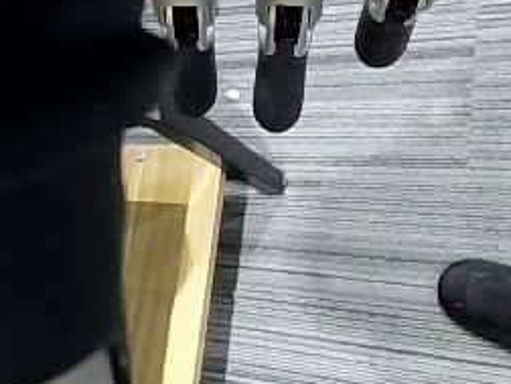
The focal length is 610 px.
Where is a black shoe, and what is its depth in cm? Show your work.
Pixel: (499, 305)
Opposite edges: (482, 339), (507, 265)
Size in the image = √((507 - 482)² + (339 - 265)²) = 78 px
Actual size ≈ 6.5 cm
Distance = focal length · actual size / size in the image = 610 · 6.5 / 78 = 50.8 cm
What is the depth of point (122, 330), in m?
0.065
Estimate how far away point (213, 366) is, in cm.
62.1
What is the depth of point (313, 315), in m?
0.592
